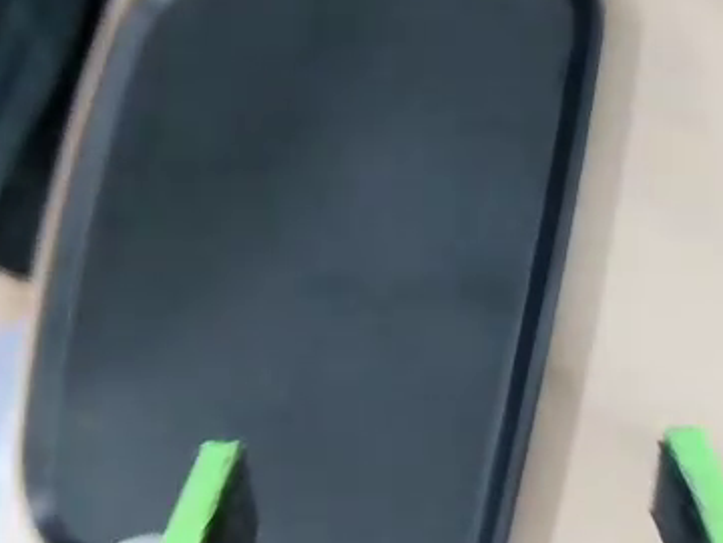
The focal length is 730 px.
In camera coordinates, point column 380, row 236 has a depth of 29.0cm.
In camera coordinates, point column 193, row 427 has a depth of 32.1cm.
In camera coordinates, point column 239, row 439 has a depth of 30.8cm.
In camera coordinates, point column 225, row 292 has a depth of 32.2cm.
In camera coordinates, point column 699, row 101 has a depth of 24.0cm.
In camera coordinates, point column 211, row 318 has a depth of 32.4cm.
